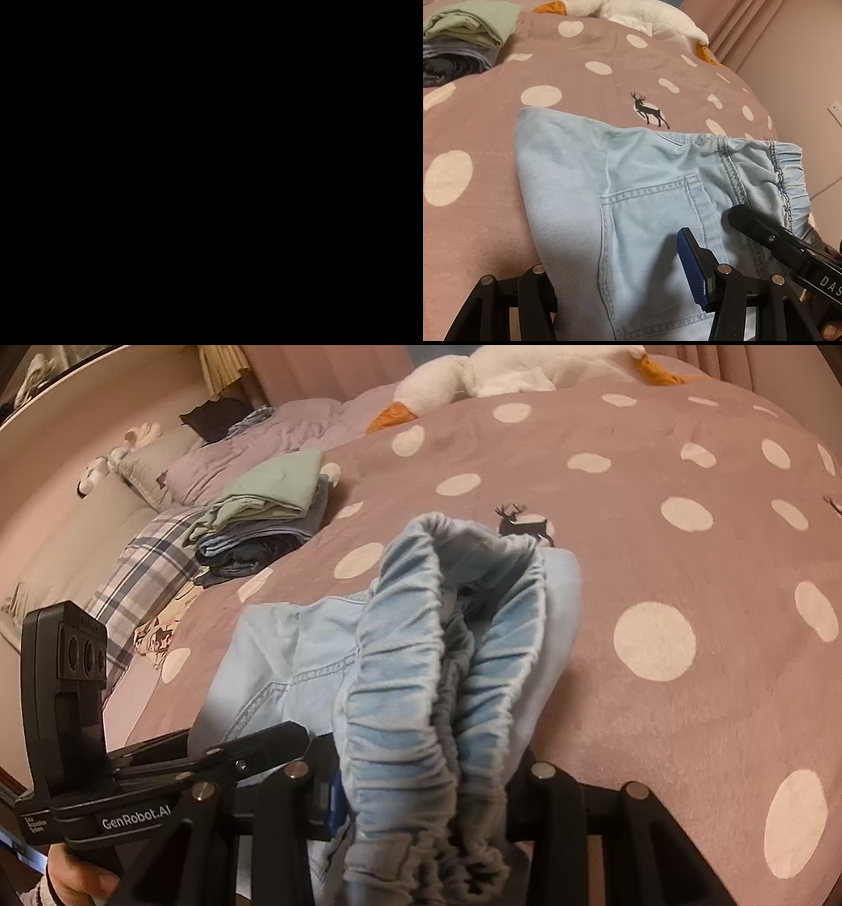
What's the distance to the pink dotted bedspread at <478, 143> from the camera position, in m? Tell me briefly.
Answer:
Roughly 0.168 m from the viewpoint.
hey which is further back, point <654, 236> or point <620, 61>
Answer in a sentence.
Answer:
Point <620, 61> lies farther out.
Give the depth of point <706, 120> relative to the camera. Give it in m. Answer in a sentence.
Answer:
It's about 0.442 m away.
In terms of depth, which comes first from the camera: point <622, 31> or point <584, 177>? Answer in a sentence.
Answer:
Point <584, 177> is closer.
